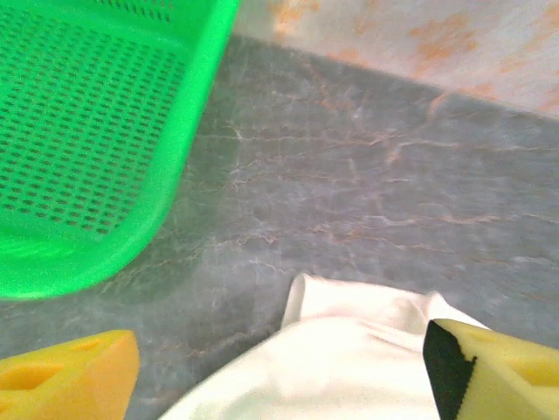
- Quick one: depth of the surface at (68,355), in centimeters? Answer in JSON.
- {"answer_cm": 7.5}
- How much distance separates the camera from the surface at (291,263), in centimeters? Answer in JSON.
- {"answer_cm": 26.9}
- farther from camera: the surface at (372,200) or the surface at (237,344)? Answer in JSON.
- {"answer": "surface at (372,200)"}
- What's the camera depth reading for the surface at (543,44), in centimeters? Answer in JSON.
- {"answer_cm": 28.7}
- From the camera, how far is the surface at (23,101), in centimeters? Answer in JSON.
- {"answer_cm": 27.2}
